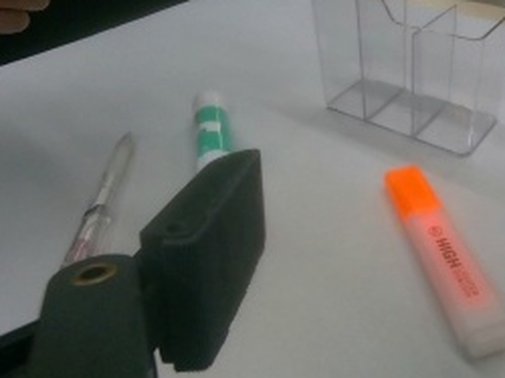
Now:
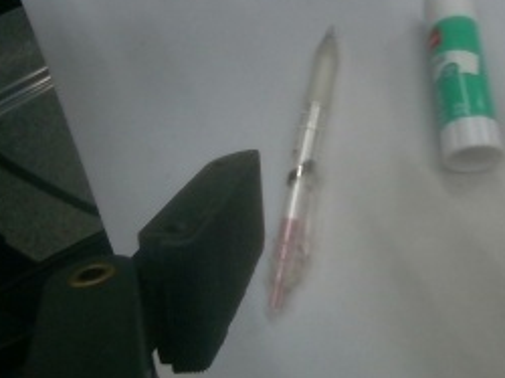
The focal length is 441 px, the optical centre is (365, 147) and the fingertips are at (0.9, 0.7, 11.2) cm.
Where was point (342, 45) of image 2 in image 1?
[137, 142]
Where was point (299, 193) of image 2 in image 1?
[92, 222]
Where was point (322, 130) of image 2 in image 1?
[116, 189]
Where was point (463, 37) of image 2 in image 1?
[212, 114]
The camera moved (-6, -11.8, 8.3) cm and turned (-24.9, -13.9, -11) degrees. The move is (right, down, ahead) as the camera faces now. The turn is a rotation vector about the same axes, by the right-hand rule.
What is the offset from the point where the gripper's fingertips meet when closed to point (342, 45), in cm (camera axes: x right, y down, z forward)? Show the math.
Match in image 1: (137, 142)
Lens distortion: small
Corrected for the turn = (137, 142) rotated by (24.9, 13.9, 11) degrees = (266, -90)
Shift in y = -90 - 45 = -135 px
Pixels from centre = -90 - 147 = -237 px
Depth = (focal length * move down - pixels from centre * move ahead) / shift = (441 * (-11.8) - (-237) * 8.3) / (-135) = (-5203.8 - (-1967.1)) / (-135) = -3236.7 / (-135) = 24.0 cm
Right of the camera = (x - centre x) * depth / focal length = (342 - 365) * 24.0 / 441 = -1.3 cm
Down from the camera = (y - centre y) * depth / focal length = (45 - 147) * 24.0 / 441 = -5.6 cm
Offset = (right, down, depth) - fingertips = (-1.3, -5.6, 24.0) - (0.9, 0.7, 11.2) = (-2.2, -6.3, 12.8) cm
Would closing now pinch that exact spot? no
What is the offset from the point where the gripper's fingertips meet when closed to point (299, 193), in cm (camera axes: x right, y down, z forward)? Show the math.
Match in image 1: (92, 222)
Lens distortion: small
Corrected for the turn = (92, 222) rotated by (24.9, 13.9, 11) degrees = (225, -12)
Shift in y = -12 - 193 = -205 px
Pixels from centre = -12 - 147 = -159 px
Depth = (focal length * move down - pixels from centre * move ahead) / shift = (441 * (-11.8) - (-159) * 8.3) / (-205) = (-5203.8 - (-1319.7)) / (-205) = -3884.1 / (-205) = 18.9 cm
Right of the camera = (x - centre x) * depth / focal length = (299 - 365) * 18.9 / 441 = -2.8 cm
Down from the camera = (y - centre y) * depth / focal length = (193 - 147) * 18.9 / 441 = 2.0 cm
Offset = (right, down, depth) - fingertips = (-2.8, 2.0, 18.9) - (0.9, 0.7, 11.2) = (-3.7, 1.3, 7.7) cm
Would closing now pinch that exact spot? no
